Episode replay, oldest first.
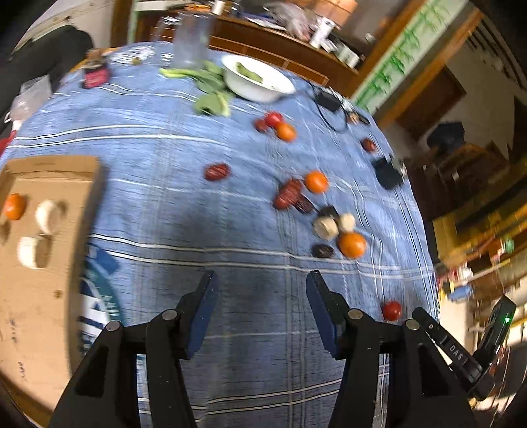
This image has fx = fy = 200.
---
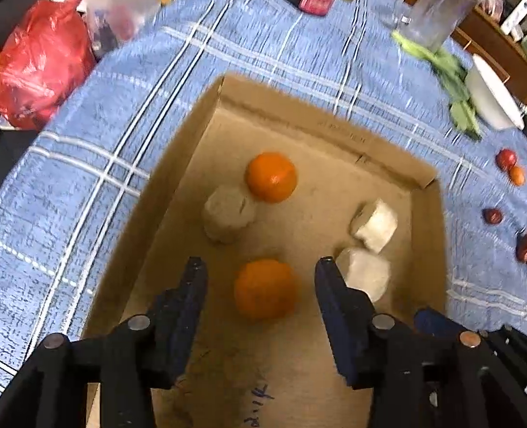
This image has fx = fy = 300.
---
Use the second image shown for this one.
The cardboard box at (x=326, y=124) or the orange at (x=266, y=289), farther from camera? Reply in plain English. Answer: Looks like the cardboard box.
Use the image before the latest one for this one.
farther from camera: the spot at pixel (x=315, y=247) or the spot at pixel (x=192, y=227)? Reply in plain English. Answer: the spot at pixel (x=315, y=247)
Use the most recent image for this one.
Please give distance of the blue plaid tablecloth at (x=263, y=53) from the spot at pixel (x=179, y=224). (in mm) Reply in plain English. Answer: The distance is about 187 mm.
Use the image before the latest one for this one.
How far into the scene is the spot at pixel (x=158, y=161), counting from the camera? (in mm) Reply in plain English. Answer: I'd say 219 mm.
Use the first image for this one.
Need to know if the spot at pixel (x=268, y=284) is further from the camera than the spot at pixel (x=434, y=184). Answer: Nope
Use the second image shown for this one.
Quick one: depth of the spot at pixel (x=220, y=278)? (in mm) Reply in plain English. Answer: The depth is 177 mm.
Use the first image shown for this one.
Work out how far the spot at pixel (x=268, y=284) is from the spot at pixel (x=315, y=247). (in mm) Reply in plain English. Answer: Close to 73 mm.
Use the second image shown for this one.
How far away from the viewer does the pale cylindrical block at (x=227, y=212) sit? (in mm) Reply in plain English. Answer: Depth: 161 mm.
